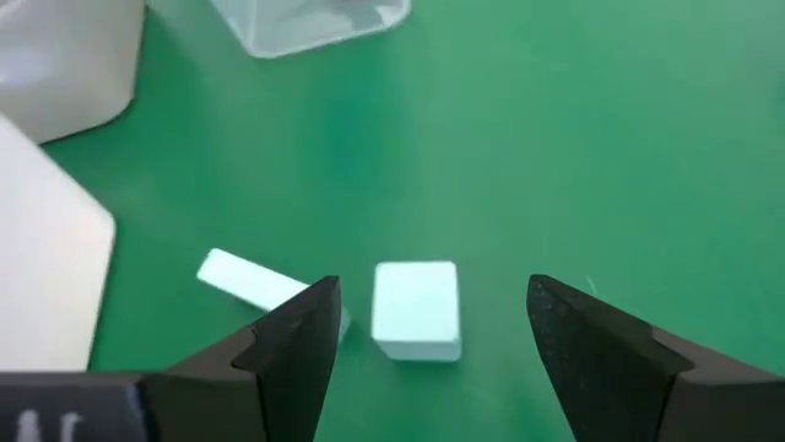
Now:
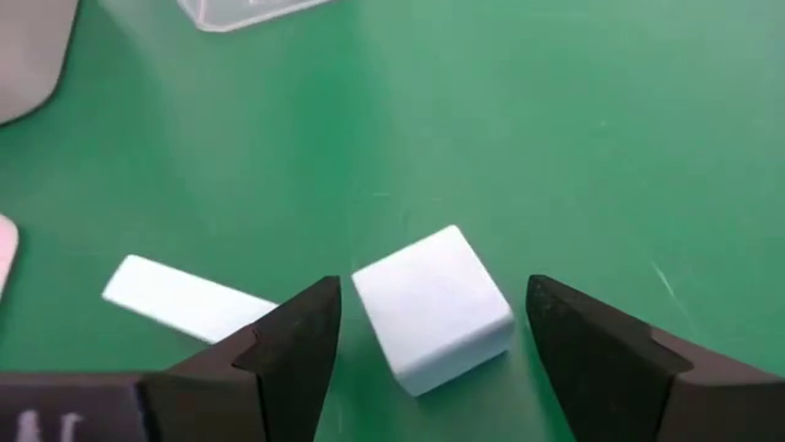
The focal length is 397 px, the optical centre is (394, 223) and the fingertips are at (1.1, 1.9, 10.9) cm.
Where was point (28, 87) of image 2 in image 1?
[113, 99]
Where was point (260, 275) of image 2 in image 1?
[303, 264]
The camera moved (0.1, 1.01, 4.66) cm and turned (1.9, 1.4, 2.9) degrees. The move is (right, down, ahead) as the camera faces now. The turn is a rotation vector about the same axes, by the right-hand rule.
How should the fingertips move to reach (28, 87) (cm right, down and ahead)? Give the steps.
Same point in image 1: (113, 99)
Lens distortion: small
Without the rotation = (113, 99) rotated by (-1.9, -1.4, -2.9) degrees = (95, 126)
Parallax in x = 95 − 28 = 67 px
Pixels from centre = 95 − 394 = -299 px
Depth = (focal length × move right − pixels from centre × move ahead) ÷ parallax = (397 × 0.1 − (-299) × 4.66) ÷ 67 = (39.7 − (-1393.34)) ÷ 67 = 1433.04 ÷ 67 = 21.4 cm
Right of the camera ≈ -20.0 cm
Down from the camera ≈ -7.4 cm
From the fingertips = (right, down, depth) − fingertips = (-20.0, -7.4, 21.4) − (1.1, 1.9, 10.9) = (-21.1, -9.3, 10.5) cm
Is that point where the fingertips would close? no
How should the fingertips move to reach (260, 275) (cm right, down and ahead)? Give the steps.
Same point in image 1: (303, 264)
Lens distortion: small
Without the rotation = (303, 264) rotated by (-1.9, -1.4, -2.9) degrees = (295, 282)
Parallax in x = 295 − 260 = 35 px
Pixels from centre = 295 − 394 = -99 px
Depth = (focal length × move right − pixels from centre × move ahead) ÷ parallax = (397 × 0.1 − (-99) × 4.66) ÷ 35 = (39.7 − (-461.34)) ÷ 35 = 501.04 ÷ 35 = 14.3 cm
Right of the camera = (x − centre x) × depth ÷ focal length = (260 − 394) × 14.3 ÷ 397 = -4.8 cm
Down from the camera = (y − centre y) × depth ÷ focal length = (275 − 223) × 14.3 ÷ 397 = 1.9 cm
From the fingertips = (right, down, depth) − fingertips = (-4.8, 1.9, 14.3) − (1.1, 1.9, 10.9) = (-5.9, 0.0, 3.4) cm
Is that point where the fingertips would close? no
